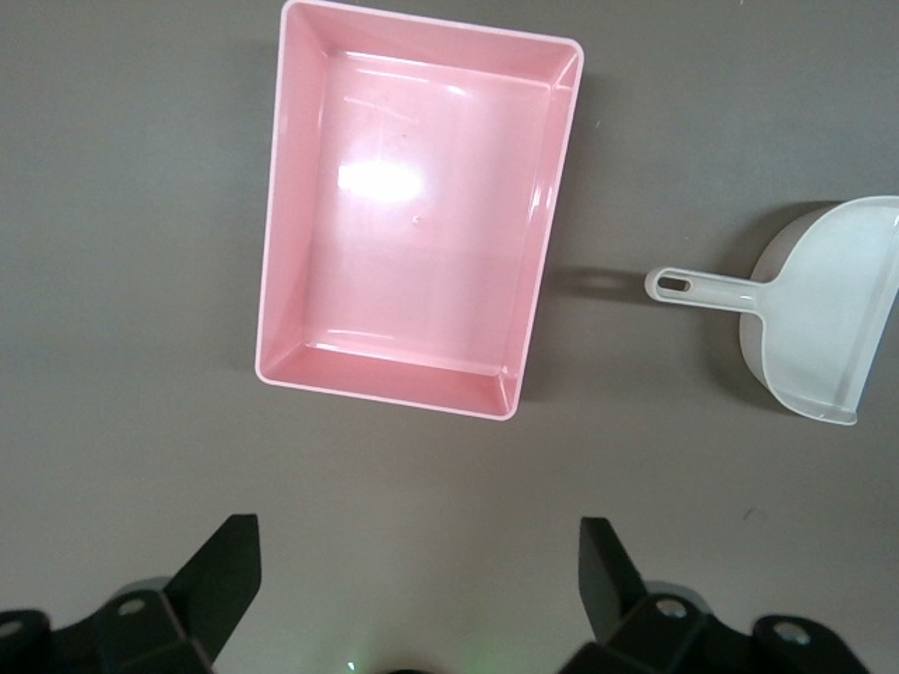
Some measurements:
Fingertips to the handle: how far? About 42.6 cm.
